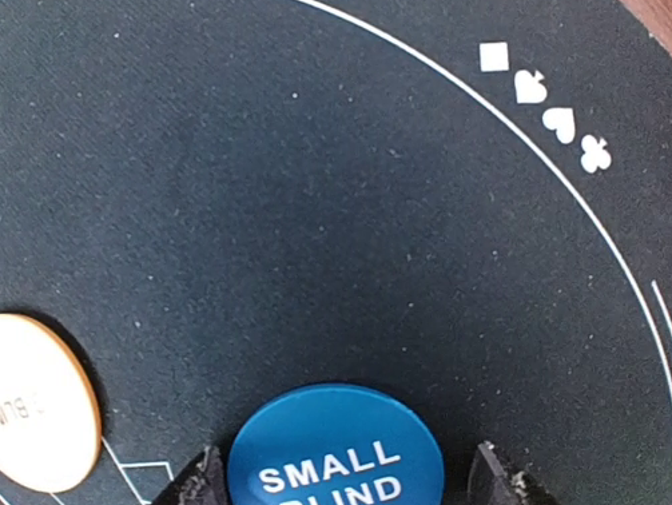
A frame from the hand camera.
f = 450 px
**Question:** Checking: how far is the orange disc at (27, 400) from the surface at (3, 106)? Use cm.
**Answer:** Approx. 7.5 cm

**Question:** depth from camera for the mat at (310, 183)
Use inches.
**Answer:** Approx. 3.6 in

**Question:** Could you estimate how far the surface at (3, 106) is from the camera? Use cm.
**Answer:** Approx. 9.2 cm

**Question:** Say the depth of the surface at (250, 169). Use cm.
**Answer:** Approx. 9.2 cm

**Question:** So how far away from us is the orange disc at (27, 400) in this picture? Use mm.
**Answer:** Approx. 91 mm

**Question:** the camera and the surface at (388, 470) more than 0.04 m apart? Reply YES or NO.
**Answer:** YES

